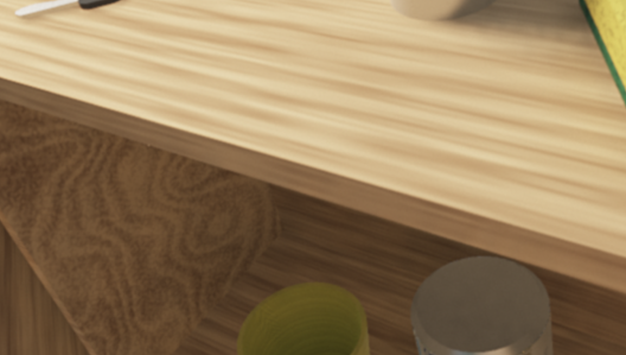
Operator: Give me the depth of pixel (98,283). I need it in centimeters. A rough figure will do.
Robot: roughly 53 centimeters
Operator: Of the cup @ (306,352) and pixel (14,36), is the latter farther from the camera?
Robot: no
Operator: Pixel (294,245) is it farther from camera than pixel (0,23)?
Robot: yes
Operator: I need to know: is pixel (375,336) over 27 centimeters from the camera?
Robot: yes
